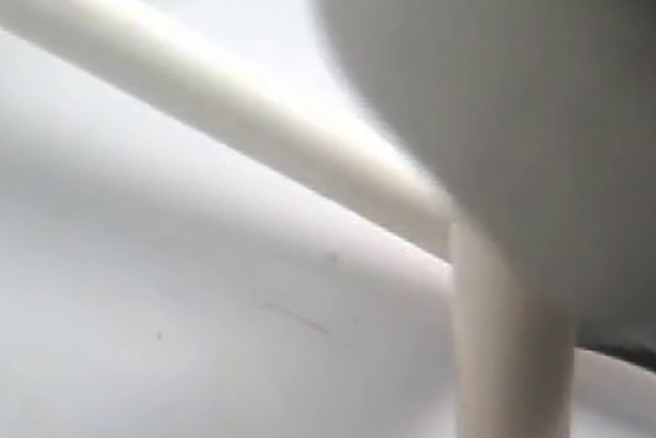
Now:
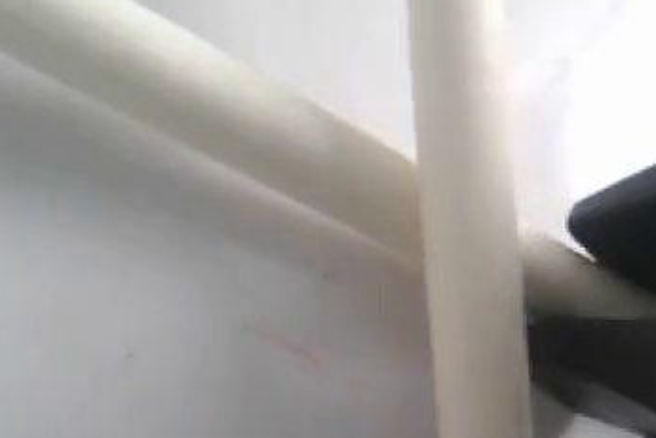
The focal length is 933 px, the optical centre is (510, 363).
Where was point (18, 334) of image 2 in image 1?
[73, 340]
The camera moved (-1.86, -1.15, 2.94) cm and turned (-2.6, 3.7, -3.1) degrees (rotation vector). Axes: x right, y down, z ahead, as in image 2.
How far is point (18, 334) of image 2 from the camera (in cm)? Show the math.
Same point in image 1: (73, 340)
Lens distortion: small
Corrected for the turn = (73, 340) rotated by (2.6, -3.7, 3.1) degrees = (-1, 270)
Parallax in y = 270 - 334 = -64 px
Pixels from centre = 270 - 363 = -93 px
Depth = (focal length * move down - pixels from centre * move ahead) / parallax = (933 * (-1.15) - (-93) * 2.94) / (-64) = (-1072.95 - (-273.42)) / (-64) = -799.53 / (-64) = 12.5 cm
